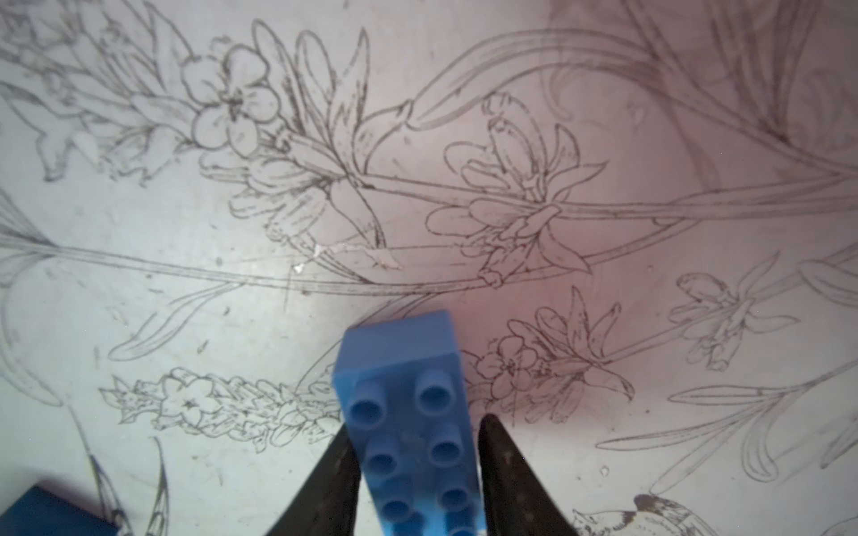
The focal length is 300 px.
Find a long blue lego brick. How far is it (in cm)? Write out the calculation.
Pixel: (397, 371)
Opposite edges: (351, 439), (470, 421)
Size in the image = sqrt((470 - 351)^2 + (439 - 421)^2) = 120 px
Real size ≈ 3.1 cm
Distance = focal length * real size / size in the image = 300 * 3.1 / 120 = 7.8 cm
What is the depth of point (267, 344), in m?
0.090
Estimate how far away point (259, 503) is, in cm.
11.2
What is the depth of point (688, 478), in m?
0.120
